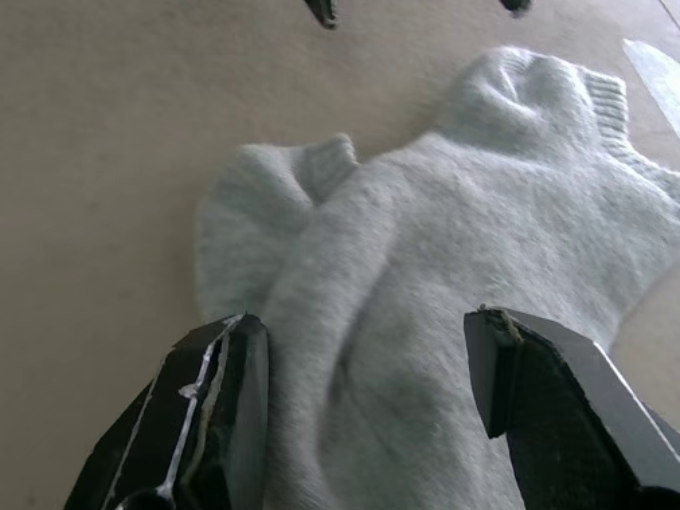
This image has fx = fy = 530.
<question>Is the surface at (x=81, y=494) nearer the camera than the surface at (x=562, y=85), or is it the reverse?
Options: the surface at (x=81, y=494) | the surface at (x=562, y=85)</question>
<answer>the surface at (x=81, y=494)</answer>
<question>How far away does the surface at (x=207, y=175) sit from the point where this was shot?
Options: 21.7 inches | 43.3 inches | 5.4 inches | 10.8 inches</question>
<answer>5.4 inches</answer>
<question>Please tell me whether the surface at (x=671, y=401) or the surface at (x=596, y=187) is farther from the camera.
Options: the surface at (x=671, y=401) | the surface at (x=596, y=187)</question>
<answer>the surface at (x=596, y=187)</answer>
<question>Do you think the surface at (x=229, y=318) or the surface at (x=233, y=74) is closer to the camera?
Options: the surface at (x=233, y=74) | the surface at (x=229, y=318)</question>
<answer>the surface at (x=229, y=318)</answer>
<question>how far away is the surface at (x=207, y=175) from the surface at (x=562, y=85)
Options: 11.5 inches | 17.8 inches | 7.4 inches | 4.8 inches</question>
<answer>4.8 inches</answer>
